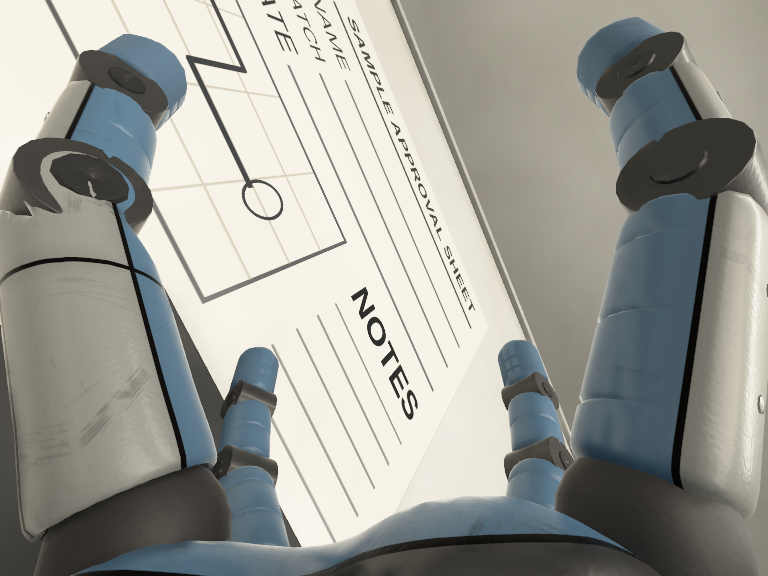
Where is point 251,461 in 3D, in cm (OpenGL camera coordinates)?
(-4.4, -5.7, -12.6)

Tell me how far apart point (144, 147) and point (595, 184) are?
3.589ft

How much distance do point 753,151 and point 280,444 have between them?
25.2 cm

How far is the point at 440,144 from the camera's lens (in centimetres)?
70.4

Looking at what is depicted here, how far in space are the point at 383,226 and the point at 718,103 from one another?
1.238 ft

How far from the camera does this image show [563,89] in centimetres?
93.6

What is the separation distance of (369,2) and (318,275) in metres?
0.535

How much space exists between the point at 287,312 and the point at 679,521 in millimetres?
260

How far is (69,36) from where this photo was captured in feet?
0.681

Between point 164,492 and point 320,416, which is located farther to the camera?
point 320,416

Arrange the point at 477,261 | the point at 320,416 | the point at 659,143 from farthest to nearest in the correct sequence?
the point at 477,261
the point at 320,416
the point at 659,143

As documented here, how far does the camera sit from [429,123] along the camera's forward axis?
686 mm

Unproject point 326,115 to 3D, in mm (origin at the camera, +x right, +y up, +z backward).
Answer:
(-60, 180, -401)

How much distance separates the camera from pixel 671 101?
6.6 cm

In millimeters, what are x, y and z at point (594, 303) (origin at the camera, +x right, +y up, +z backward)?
(582, -43, -1061)

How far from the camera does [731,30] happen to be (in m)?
0.782

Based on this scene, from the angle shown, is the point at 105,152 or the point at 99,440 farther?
the point at 105,152

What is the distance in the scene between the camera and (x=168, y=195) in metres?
0.228

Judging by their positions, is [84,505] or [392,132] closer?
[84,505]

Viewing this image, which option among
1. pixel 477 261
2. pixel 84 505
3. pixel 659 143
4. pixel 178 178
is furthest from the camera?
pixel 477 261

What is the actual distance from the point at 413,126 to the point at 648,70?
58.2cm

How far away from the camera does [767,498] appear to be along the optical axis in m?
1.027

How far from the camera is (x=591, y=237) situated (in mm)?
1012
